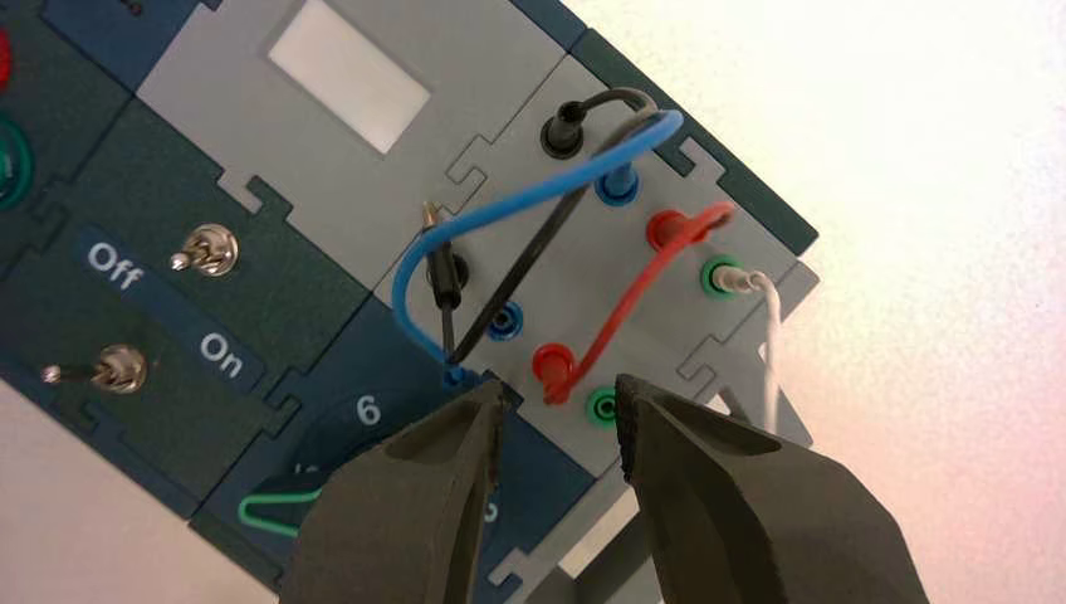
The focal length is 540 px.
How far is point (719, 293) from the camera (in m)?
0.175
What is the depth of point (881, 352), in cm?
26.5
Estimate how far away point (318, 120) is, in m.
0.173
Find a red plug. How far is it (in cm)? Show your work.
Location: (553, 357)
Opposite edges: (553, 344), (553, 404)
Apparent span = 404 − 344 = 60 px
Real span ≈ 2.0 cm
Distance = focal length × real span ÷ apparent span = 540 × 2.0 ÷ 60 = 18.0 cm
